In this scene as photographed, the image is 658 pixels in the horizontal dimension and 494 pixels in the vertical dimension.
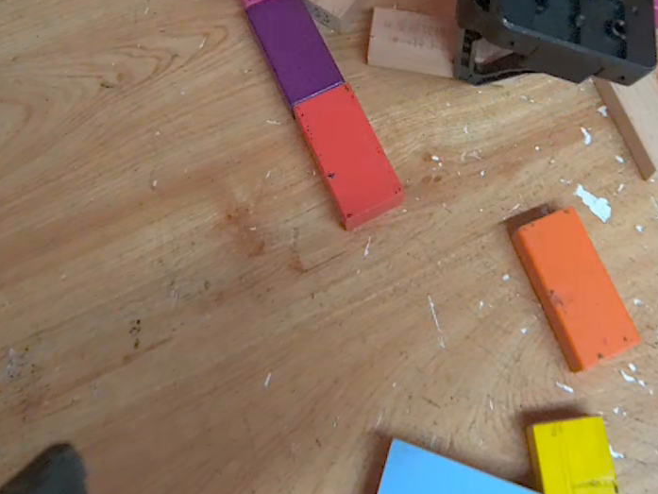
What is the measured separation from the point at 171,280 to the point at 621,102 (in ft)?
0.734

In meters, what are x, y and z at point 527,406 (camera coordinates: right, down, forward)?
(0.084, 0.060, 0.273)

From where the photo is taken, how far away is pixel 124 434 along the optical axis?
280 millimetres

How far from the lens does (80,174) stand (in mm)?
309

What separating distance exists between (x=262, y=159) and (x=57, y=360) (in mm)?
114

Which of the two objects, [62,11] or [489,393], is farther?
[62,11]

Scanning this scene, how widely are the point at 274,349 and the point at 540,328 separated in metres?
0.115

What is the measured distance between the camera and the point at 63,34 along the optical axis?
1.077ft

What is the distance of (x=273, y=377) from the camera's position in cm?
28.2

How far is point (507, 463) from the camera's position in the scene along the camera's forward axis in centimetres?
26.9

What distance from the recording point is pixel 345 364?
0.925 ft

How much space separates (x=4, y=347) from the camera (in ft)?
0.957

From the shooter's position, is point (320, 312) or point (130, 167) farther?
point (130, 167)

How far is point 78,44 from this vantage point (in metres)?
0.327

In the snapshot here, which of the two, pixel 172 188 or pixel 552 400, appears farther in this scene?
pixel 172 188

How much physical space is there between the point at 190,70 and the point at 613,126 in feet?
0.706

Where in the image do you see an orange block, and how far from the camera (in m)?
(574, 287), 0.270 m

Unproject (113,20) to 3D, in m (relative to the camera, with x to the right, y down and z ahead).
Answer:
(-0.111, -0.111, 0.330)
